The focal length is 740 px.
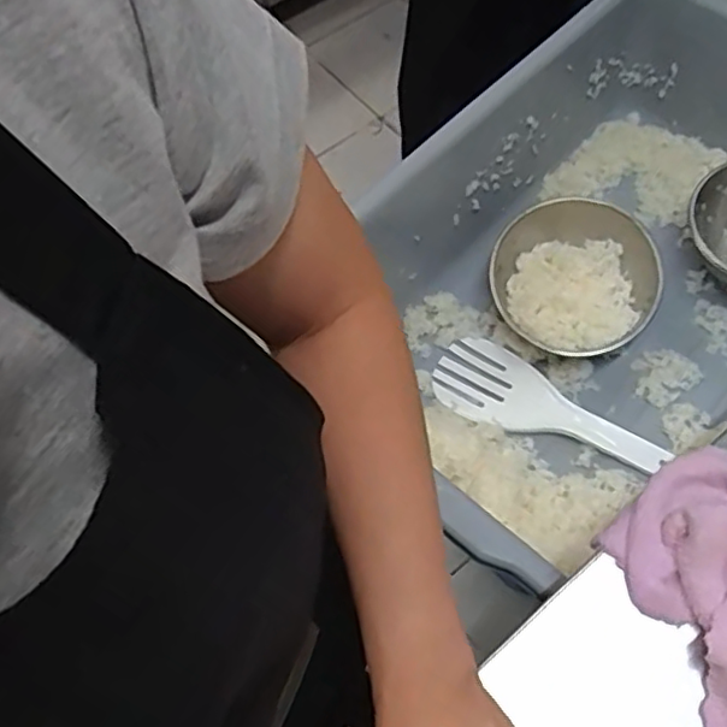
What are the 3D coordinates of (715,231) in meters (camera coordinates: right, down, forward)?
(0.403, -0.151, 0.801)

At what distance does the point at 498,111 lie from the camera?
0.722m

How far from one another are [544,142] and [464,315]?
211 mm

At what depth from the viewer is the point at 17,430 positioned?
18.0cm

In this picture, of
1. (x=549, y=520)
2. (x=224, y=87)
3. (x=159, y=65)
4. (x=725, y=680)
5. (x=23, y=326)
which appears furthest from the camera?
(x=549, y=520)

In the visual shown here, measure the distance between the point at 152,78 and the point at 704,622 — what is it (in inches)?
14.14

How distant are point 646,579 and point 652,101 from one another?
0.654 metres

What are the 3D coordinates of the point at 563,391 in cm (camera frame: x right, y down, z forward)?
(20.9, 2.9, 74.1)

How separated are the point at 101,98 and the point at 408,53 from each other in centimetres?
94.2

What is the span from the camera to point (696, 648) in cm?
37.3

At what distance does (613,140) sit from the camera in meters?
0.852

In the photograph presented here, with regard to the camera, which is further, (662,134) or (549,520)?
(662,134)

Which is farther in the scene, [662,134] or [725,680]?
[662,134]

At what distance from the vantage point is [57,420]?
0.187 meters

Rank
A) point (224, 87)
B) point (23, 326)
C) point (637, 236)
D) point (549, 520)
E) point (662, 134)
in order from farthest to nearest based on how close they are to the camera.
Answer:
point (662, 134)
point (637, 236)
point (549, 520)
point (224, 87)
point (23, 326)

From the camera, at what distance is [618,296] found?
2.470 ft

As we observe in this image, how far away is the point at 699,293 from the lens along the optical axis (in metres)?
0.780

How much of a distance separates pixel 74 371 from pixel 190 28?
0.106 meters

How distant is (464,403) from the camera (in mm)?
733

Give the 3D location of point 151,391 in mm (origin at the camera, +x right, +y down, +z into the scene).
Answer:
(-55, 8, 207)

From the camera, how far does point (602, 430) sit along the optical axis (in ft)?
2.288

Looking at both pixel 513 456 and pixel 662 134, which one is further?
pixel 662 134

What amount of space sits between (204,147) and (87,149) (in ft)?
0.168
